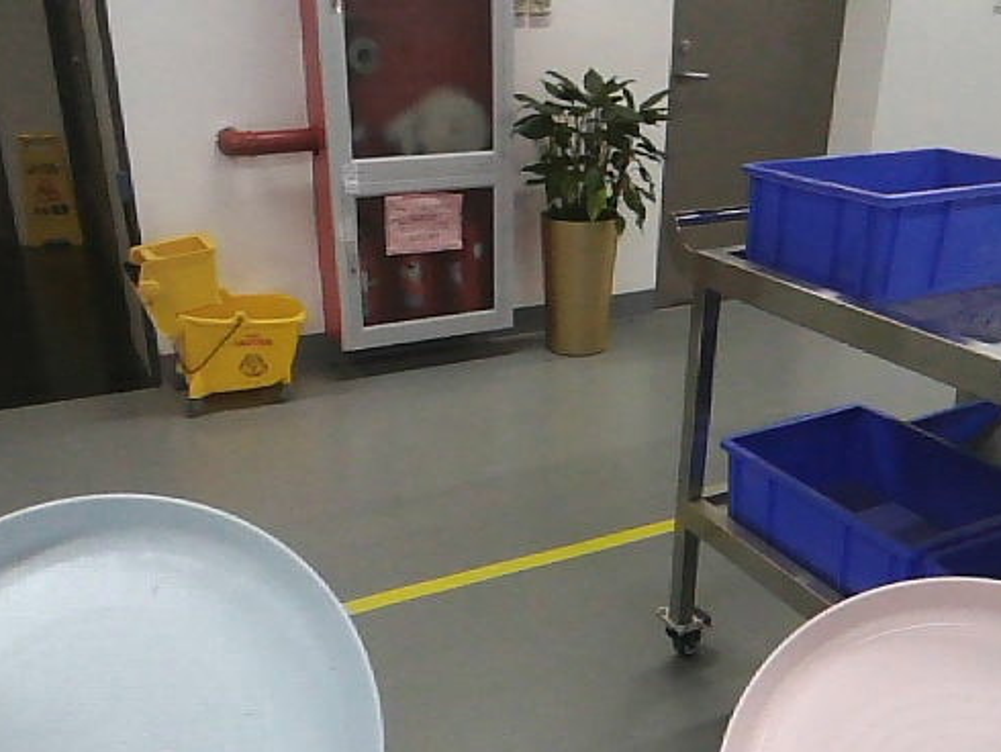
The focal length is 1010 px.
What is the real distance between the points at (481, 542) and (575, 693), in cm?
65.0
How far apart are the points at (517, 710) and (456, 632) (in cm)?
29.0
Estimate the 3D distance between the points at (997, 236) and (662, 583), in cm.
118.0
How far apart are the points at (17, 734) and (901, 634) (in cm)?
32.4
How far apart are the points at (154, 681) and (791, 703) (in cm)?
23.6
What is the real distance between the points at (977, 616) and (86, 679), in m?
0.329
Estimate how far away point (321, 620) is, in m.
0.361
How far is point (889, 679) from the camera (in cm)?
38.7
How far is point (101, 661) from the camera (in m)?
0.352
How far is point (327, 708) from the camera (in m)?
0.356
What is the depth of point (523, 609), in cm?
229.2
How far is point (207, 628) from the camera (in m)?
0.360
